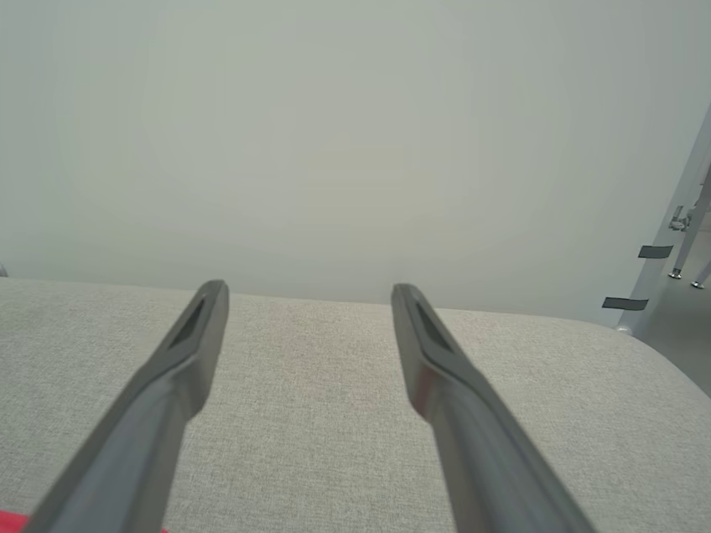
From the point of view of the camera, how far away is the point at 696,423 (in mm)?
386

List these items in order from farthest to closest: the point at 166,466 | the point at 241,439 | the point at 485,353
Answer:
the point at 485,353
the point at 241,439
the point at 166,466

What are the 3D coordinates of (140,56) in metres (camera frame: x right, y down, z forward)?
(-0.316, -0.312, 0.558)

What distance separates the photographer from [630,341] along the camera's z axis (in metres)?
0.511

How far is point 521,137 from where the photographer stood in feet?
1.974

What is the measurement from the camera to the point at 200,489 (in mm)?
261

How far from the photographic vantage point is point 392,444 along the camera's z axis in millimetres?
314

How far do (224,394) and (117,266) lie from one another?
21.09 inches

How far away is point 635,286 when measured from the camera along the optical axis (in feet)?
2.326

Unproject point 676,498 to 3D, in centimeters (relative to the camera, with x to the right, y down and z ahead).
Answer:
(22.0, 16.0, 30.8)

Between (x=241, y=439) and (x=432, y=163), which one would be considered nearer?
(x=241, y=439)

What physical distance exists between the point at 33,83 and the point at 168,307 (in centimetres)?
47.6

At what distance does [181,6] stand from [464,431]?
65.2 centimetres

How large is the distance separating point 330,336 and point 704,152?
0.582 meters

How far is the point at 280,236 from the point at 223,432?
1.392ft

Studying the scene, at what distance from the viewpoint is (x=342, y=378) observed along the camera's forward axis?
37.0cm

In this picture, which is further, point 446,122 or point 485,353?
point 446,122

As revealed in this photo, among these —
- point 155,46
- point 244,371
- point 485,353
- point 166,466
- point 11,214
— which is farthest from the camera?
point 11,214

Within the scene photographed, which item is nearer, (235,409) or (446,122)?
(235,409)

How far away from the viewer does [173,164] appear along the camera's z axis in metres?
0.633

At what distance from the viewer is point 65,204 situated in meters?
0.675

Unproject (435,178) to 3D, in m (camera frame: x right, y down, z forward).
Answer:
(0.118, -0.131, 0.633)

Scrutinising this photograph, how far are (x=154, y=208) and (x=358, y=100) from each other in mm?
386
